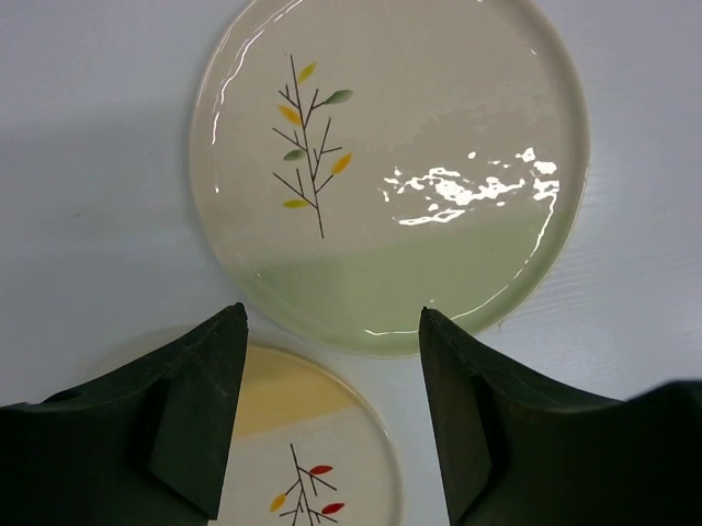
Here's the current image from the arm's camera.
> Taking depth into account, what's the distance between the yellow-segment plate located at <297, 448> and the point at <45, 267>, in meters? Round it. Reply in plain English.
The straight-line distance between the yellow-segment plate located at <297, 448> and the point at <45, 267> is 0.17 m.
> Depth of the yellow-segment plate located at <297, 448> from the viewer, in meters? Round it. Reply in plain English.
Relative to the camera, the yellow-segment plate located at <297, 448> sits at a depth of 0.25 m.
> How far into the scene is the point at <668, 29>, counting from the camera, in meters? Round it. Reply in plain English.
Seen from the camera, the point at <668, 29> lies at a depth of 0.24 m.
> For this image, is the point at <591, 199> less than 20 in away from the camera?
yes
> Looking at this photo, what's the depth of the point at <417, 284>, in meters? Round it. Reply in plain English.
The range from the camera to the point at <417, 284> is 0.24 m.
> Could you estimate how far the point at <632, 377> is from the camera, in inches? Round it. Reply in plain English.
The point at <632, 377> appears at a camera distance of 11 in.
